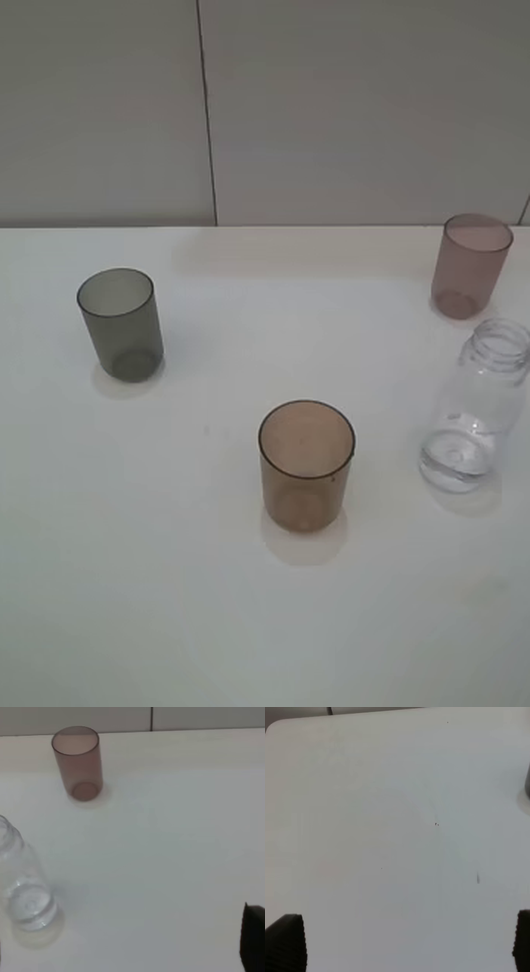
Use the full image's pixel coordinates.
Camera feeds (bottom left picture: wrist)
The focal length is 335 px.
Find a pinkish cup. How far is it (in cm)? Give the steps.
Position in the image: (76, 762)
Edges: (71, 726), (93, 799)
Span in the image = √((93 − 71)² + (799 − 726)²) = 76 px
Real span ≈ 11.8 cm
Depth = focal length × real span ÷ span in the image = 335 × 11.8 ÷ 76 = 52.0 cm
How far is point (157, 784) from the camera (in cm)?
57.9
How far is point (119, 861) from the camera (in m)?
0.478
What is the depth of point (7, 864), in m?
0.315
